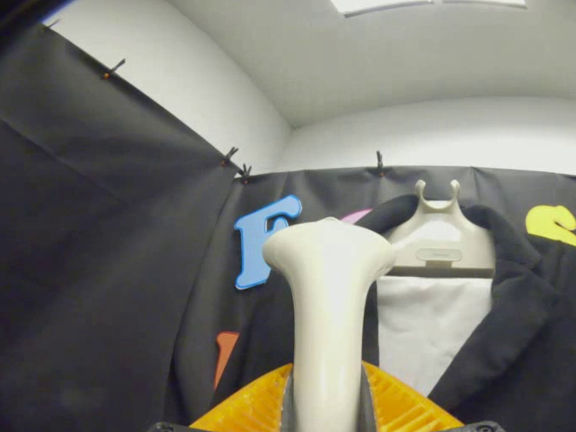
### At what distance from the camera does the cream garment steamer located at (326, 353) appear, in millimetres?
106 millimetres

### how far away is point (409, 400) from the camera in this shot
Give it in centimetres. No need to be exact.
8 centimetres

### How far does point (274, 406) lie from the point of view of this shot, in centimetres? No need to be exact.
8 centimetres

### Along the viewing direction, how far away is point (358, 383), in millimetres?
98 millimetres

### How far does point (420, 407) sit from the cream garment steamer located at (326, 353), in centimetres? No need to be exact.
5 centimetres

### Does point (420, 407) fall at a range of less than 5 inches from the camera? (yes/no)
yes

